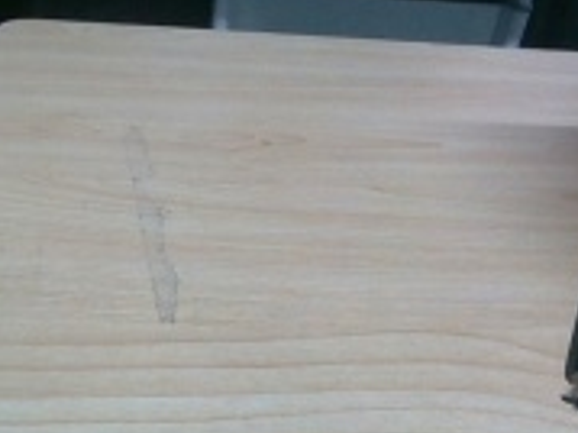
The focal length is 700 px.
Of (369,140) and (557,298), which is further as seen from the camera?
(369,140)

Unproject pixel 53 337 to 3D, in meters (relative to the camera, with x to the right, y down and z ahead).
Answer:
(-0.076, 0.039, 0.217)

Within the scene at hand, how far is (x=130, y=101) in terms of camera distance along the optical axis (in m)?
0.39

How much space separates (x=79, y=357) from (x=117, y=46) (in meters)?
0.30

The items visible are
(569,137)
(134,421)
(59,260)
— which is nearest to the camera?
(134,421)

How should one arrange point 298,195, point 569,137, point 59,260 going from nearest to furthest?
point 59,260 < point 298,195 < point 569,137

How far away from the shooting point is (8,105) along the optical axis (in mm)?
355

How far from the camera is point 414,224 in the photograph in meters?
0.32

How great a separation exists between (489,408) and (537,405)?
17mm

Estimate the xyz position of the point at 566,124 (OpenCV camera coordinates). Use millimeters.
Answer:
(166, -56, 463)

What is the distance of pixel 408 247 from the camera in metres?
0.31

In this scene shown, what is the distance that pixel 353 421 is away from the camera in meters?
0.21

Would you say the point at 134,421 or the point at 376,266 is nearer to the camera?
the point at 134,421

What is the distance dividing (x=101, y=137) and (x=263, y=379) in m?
0.17

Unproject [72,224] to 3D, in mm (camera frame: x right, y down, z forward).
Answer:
(-88, 3, 274)

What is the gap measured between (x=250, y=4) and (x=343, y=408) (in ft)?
4.08

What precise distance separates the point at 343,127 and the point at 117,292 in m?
0.20

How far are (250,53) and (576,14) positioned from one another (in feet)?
4.95

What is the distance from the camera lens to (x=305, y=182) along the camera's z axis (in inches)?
13.39

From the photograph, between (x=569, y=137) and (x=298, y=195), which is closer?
(x=298, y=195)

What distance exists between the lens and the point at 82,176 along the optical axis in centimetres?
30.8

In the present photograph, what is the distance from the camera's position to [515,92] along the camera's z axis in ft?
1.65

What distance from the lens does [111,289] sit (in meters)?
0.24
